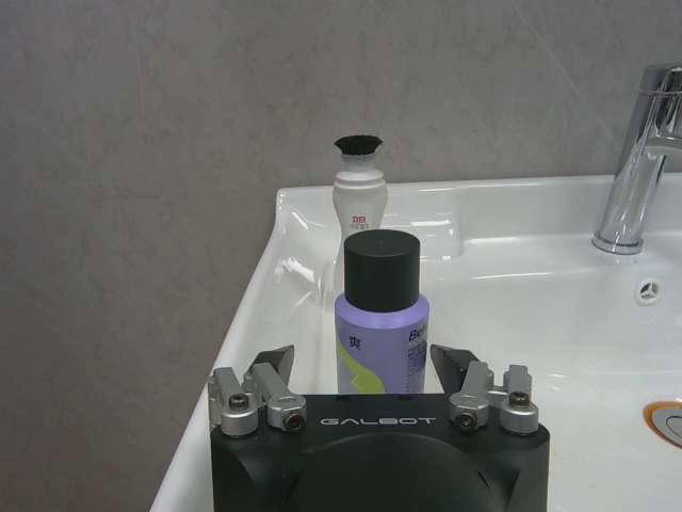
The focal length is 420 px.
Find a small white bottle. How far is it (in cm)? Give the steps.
Location: (359, 196)
Endpoints: (337, 212), (383, 212)
Apparent size = 383 - 337 = 46 px
Actual size ≈ 3.6 cm
Distance = focal length * actual size / apparent size = 420 * 3.6 / 46 = 32.9 cm
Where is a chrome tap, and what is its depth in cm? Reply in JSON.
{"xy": [638, 160], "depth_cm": 42.9}
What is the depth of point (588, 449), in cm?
38.6
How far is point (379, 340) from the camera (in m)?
0.180
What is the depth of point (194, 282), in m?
0.574
